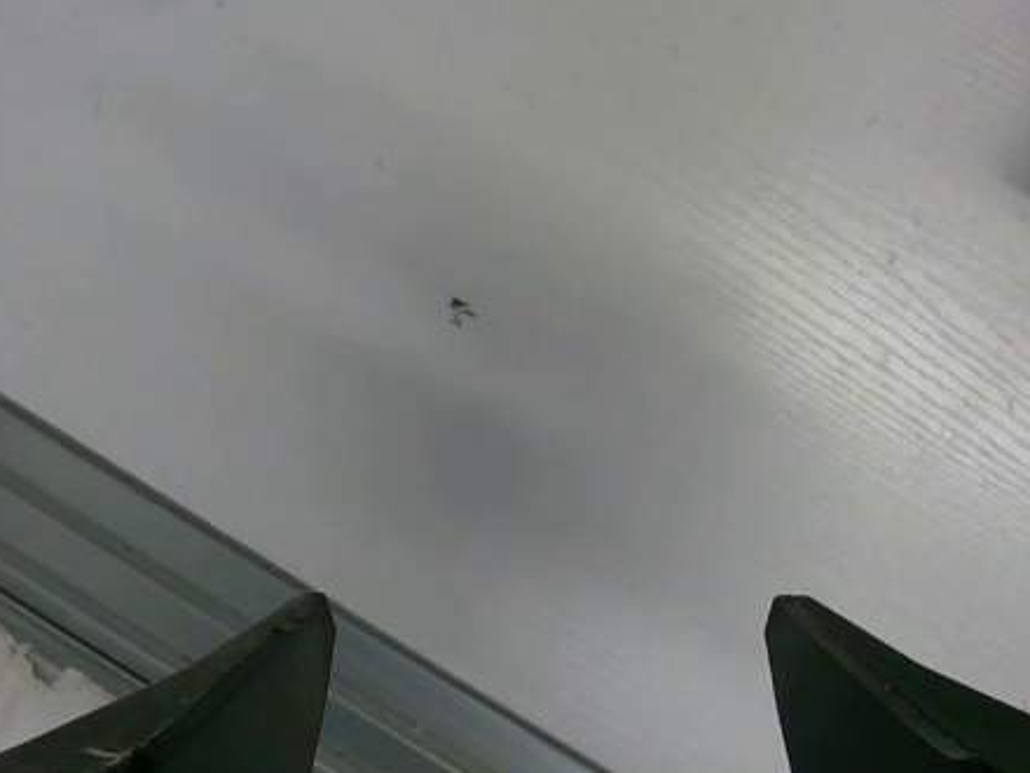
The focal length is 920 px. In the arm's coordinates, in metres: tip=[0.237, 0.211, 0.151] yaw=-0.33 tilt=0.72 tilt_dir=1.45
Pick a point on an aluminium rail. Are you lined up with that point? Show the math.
Aluminium rail: pixel (385, 724)
Where the gripper would land if lowered straight down: (638, 473)
Error right in the image ≈ -0.093 m
Error up in the image ≈ -0.096 m
Image right, in the arm's axes = (cos(yaw), sin(yaw)) = (cos(-0.33), sin(-0.33)) = (0.946, -0.324)
Image up, in the arm's axes = (-sin(yaw), cos(yaw)) = (0.324, 0.946)
Move = error right · image right + error up · image up = -0.093 · (0.946, -0.324) + (-0.096) · (0.324, 0.946) = (-0.119, -0.061) m
Goal = tip + move = (0.237, 0.211) + (-0.119, -0.061) = (0.118, 0.150) m
Distance to move = √((-0.119)² + (-0.061)²) = 0.134 m
Lined up (within 0.02 m)? 0.134 ≥ 0.02, so no
